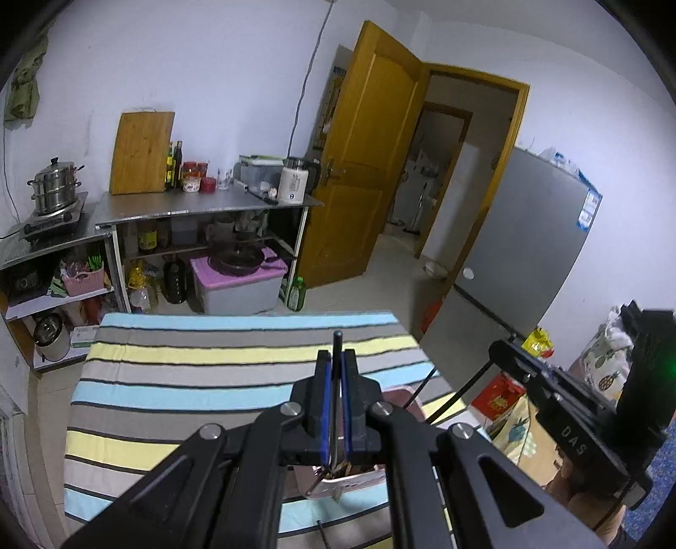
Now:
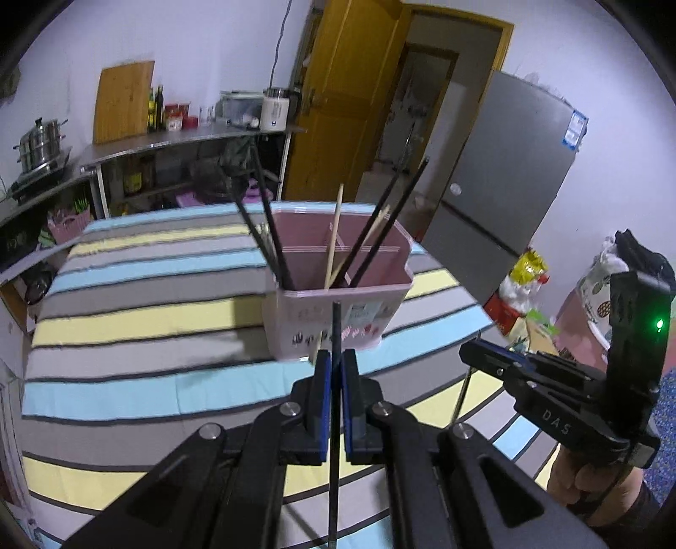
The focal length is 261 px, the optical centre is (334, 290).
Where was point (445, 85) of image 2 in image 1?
[459, 147]
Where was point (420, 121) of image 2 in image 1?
[432, 182]
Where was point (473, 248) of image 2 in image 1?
[481, 331]
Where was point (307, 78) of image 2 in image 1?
[326, 147]
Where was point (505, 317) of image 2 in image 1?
[508, 394]
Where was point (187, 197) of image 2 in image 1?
[202, 261]
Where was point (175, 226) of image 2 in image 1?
[198, 342]
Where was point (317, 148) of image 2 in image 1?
[333, 219]
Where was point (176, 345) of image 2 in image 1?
hidden
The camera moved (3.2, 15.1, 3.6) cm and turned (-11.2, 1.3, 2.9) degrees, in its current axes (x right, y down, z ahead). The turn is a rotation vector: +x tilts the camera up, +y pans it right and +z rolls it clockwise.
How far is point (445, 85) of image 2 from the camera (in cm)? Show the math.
In image 1: (459, 147)
Lens distortion: too large to triangulate
Estimated depth ≈ 205.2 cm
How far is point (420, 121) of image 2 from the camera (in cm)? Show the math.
In image 1: (432, 182)
Lens distortion: too large to triangulate
Estimated depth ≈ 331.5 cm
